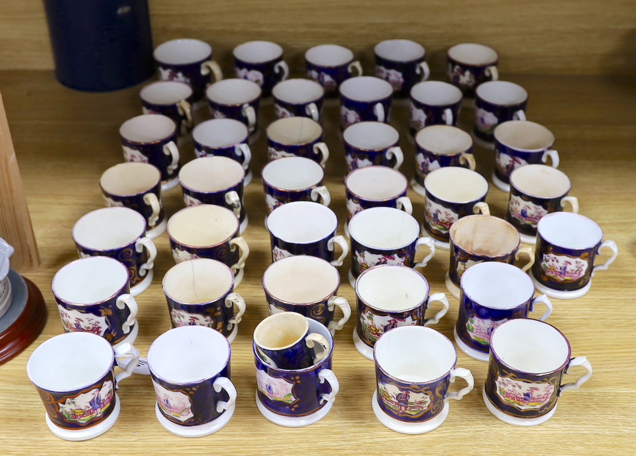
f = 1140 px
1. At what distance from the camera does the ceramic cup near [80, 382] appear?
~99.9 cm.
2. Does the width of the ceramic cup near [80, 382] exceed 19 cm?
No.
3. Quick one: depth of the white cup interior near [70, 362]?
~100.6 cm.
